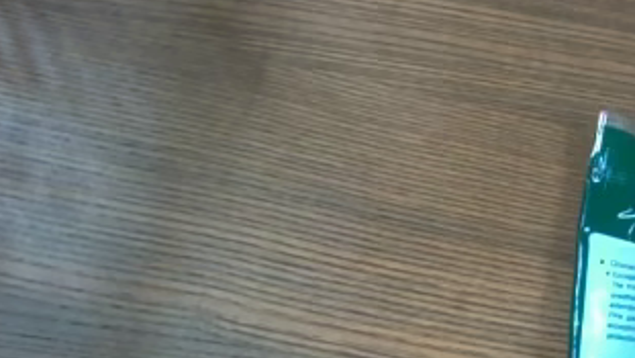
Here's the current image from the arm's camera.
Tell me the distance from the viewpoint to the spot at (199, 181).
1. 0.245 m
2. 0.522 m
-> 1.
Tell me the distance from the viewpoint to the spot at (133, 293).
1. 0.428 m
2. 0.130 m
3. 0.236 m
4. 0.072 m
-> 3.
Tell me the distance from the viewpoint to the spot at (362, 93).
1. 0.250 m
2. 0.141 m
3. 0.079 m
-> 1.
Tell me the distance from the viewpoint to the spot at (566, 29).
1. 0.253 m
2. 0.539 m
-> 1.
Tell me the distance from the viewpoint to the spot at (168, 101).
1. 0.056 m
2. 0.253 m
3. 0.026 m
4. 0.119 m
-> 2.
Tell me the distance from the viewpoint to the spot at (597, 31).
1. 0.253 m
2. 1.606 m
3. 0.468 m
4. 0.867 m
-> 1.
